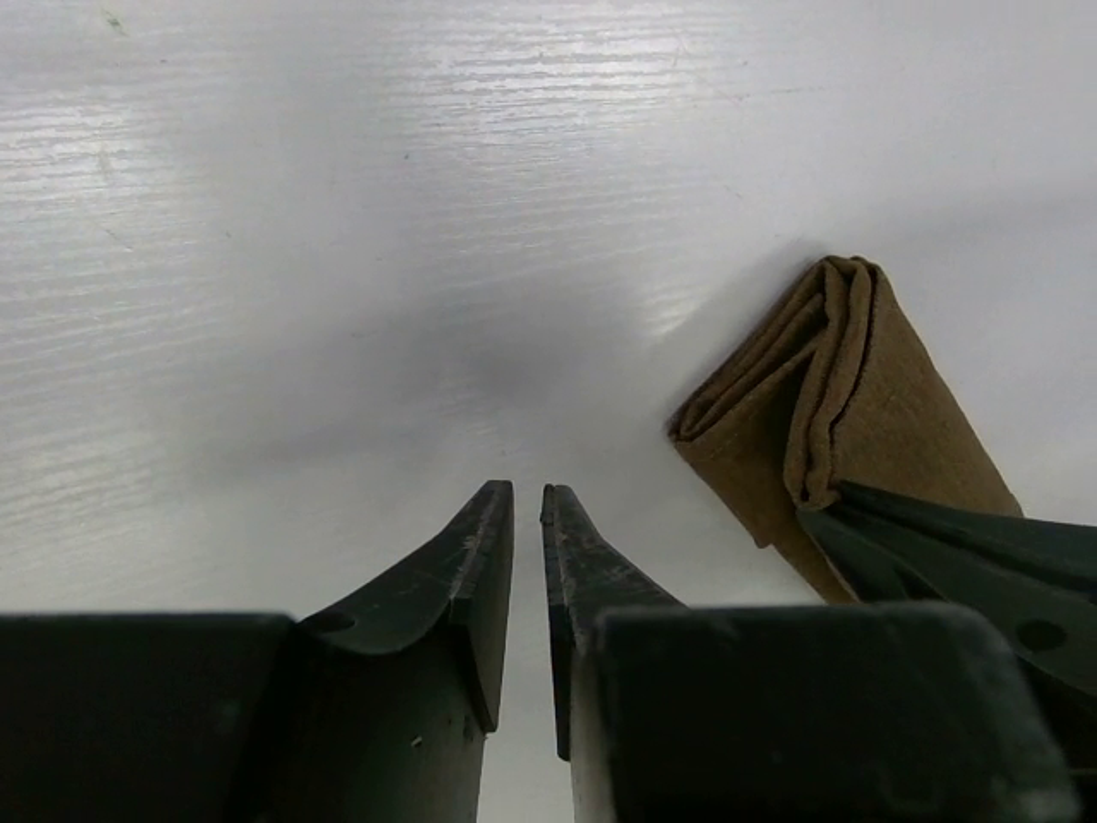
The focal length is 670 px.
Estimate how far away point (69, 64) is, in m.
0.135
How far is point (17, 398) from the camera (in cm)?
15.0
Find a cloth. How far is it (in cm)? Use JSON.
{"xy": [832, 395], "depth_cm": 19.9}
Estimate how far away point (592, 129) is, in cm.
17.9
